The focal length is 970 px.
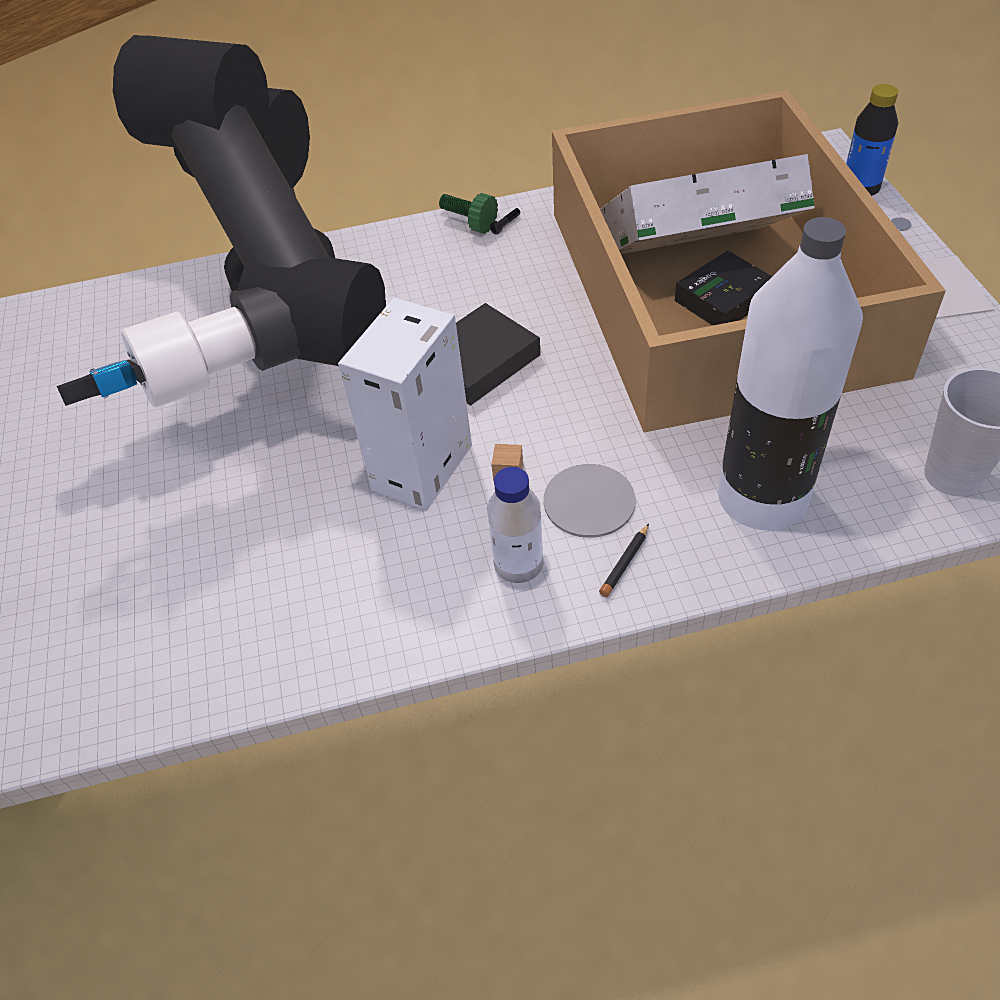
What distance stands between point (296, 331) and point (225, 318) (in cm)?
6.6

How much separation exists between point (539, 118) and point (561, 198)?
6.143ft

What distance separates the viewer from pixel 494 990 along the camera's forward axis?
141.4cm

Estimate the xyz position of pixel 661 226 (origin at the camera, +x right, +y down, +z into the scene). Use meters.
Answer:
(0.173, -0.293, 1.035)

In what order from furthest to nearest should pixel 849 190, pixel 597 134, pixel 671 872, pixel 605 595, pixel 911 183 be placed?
1. pixel 911 183
2. pixel 671 872
3. pixel 597 134
4. pixel 849 190
5. pixel 605 595

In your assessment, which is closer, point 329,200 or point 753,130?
point 753,130

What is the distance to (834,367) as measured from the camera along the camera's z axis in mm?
766

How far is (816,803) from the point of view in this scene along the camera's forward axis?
1.554 m

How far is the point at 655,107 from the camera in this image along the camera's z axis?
289.6 centimetres

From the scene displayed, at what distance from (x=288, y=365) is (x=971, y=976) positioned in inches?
50.13

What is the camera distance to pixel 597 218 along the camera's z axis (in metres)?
1.055

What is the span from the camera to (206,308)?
3.912ft

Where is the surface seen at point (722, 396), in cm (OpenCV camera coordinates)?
(23.0, -10.7, 99.7)

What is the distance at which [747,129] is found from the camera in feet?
3.970

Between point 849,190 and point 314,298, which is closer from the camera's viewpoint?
point 314,298

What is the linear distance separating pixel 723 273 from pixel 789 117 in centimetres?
23.0

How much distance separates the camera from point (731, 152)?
123.1 centimetres
